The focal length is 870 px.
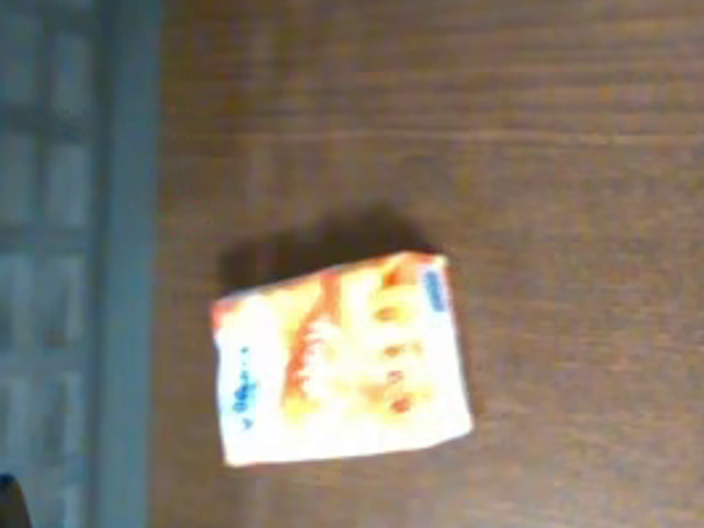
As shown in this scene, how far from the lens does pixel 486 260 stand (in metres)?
0.253

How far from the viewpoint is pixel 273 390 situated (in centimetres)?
26.2

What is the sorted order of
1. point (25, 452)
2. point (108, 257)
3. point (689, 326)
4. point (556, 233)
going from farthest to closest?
point (108, 257) → point (25, 452) → point (556, 233) → point (689, 326)

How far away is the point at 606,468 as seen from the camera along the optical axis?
233 millimetres

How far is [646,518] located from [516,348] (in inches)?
2.22

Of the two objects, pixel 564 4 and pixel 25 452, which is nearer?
pixel 564 4

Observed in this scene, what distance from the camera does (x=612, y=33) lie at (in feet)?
0.763

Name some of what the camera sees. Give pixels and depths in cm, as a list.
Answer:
- small orange-and-white rectangular packet (340, 364): 24.7 cm

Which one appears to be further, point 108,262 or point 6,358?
point 108,262

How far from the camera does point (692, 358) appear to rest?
0.221 meters

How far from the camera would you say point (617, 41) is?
23.2 cm

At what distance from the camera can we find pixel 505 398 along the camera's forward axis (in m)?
0.250

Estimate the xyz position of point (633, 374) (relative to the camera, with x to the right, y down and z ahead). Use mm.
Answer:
(75, 29, 230)

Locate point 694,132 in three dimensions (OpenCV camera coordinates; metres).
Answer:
(0.090, -0.035, 0.221)

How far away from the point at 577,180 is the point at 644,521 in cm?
9.2

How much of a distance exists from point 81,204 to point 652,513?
0.197 meters

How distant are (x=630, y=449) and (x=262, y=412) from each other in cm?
10.6

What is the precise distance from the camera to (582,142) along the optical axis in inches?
9.34
